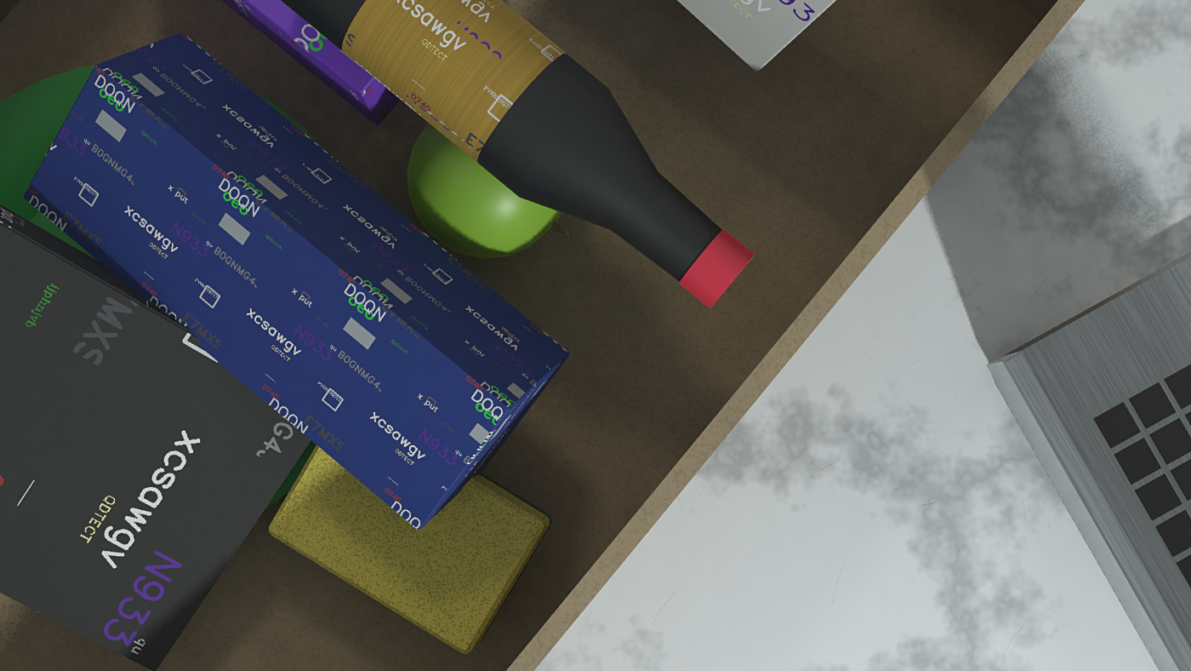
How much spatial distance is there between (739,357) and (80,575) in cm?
31.6

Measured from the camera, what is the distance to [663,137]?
3.376ft

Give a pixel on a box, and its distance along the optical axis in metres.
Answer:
(293, 273), 0.907 metres

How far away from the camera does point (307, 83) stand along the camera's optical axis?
103.2 centimetres

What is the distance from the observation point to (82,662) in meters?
1.004

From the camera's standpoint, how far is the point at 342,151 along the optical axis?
1028 millimetres

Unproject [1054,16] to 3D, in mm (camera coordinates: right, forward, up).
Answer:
(194, 915, 135)

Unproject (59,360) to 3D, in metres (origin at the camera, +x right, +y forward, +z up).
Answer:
(-0.229, 0.925, -0.011)

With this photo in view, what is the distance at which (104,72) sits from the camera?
35.76 inches

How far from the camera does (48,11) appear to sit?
1.036m

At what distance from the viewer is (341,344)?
910mm

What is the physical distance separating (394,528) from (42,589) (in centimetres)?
15.7

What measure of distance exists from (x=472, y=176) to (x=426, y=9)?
3.34 inches

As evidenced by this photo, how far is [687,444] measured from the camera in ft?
3.326

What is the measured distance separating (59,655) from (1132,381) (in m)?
0.515

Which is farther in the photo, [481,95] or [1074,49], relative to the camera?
[1074,49]
